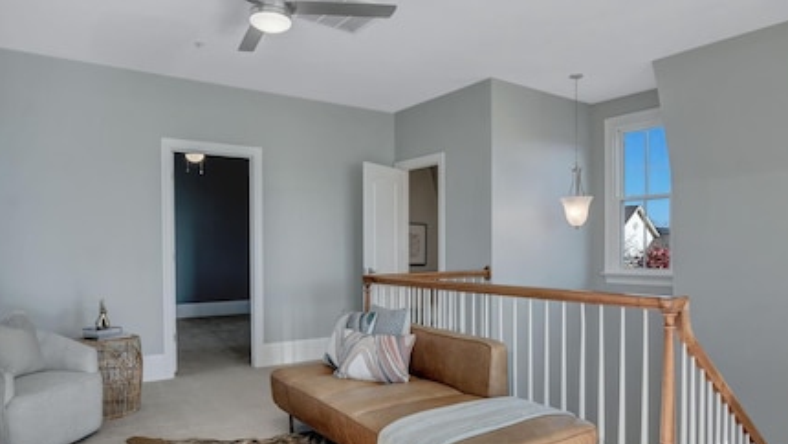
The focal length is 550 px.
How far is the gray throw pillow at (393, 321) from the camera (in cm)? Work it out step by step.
Edges: (374, 320), (410, 320)
Actual size ≈ 23.1 cm
Apparent size = 410 - 374 = 36 px
Distance from the camera = focal length * actual size / apparent size = 550 * 23.1 / 36 = 352.9 cm
